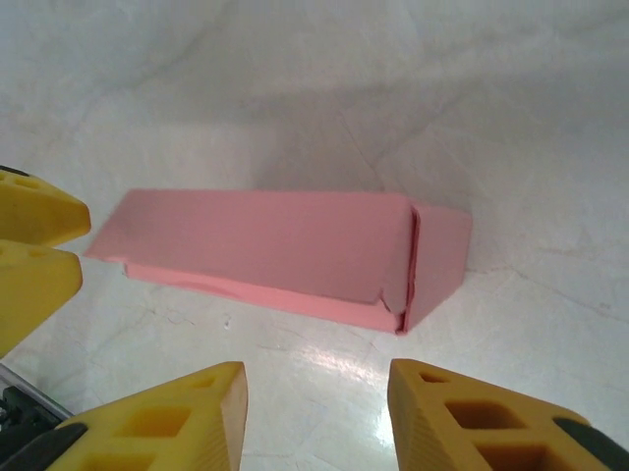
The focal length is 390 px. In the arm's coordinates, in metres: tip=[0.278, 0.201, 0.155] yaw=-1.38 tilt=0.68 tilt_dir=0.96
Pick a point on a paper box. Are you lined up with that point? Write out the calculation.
Paper box: pixel (371, 260)
Going straight down, the gripper lands at: (439, 299)
Error right in the picture ≈ 0.005 m (measured parallel to the ground, though from here the point appears left of the landing spot)
Error up in the picture ≈ 0.028 m
Picture right, in the arm's axes = (cos(yaw), sin(yaw)) = (cos(-1.38), sin(-1.38)) = (0.190, -0.982)
Picture up, in the arm's axes = (-sin(yaw), cos(yaw)) = (0.982, 0.190)
Move = error right × picture right + error up × picture up = 0.005 × (0.190, -0.982) + 0.028 × (0.982, 0.190) = (0.028, 0.000) m
Target = tip + move = (0.278, 0.201) + (0.028, 0.000) = (0.306, 0.201) m
Length of the move = √(0.028² + 0.000²) = 0.028 m
Lined up (within 0.02 m)? 0.028 ≥ 0.02, so no
